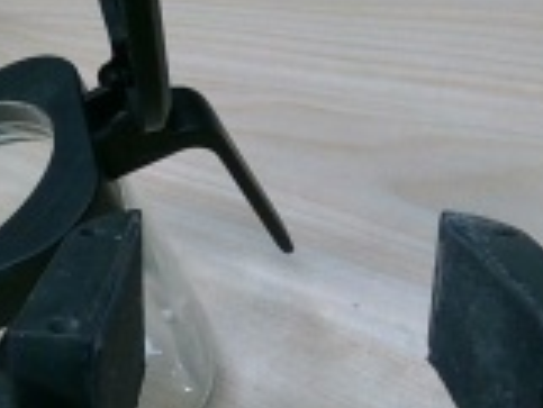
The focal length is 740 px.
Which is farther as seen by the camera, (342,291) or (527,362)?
(342,291)

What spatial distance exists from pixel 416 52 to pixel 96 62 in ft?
0.48

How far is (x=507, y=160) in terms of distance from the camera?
23.1 centimetres

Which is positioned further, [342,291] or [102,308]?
[342,291]

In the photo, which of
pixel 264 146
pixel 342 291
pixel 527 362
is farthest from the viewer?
pixel 264 146

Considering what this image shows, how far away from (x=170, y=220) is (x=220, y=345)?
0.06 m

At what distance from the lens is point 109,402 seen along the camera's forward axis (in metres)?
0.07

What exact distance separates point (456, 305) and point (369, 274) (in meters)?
0.12

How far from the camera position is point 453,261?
0.10m

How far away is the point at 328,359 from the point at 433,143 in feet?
0.28

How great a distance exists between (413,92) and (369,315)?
0.310ft

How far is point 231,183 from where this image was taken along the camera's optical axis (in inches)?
10.06

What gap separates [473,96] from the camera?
0.26 meters

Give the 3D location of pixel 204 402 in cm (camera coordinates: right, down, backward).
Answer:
(-1.8, 5.4, -19.6)

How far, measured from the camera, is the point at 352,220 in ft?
0.76

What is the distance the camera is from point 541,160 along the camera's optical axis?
0.23m

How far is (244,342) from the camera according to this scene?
0.21 metres

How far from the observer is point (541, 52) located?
0.859ft

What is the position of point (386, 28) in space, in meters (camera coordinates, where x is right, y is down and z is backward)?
(0.045, -0.069, -0.295)

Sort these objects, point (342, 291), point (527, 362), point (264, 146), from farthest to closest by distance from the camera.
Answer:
point (264, 146) > point (342, 291) > point (527, 362)

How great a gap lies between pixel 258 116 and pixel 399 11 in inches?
2.97

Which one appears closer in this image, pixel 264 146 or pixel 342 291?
pixel 342 291

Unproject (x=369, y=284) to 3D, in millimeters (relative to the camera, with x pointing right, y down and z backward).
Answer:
(28, 23, -212)
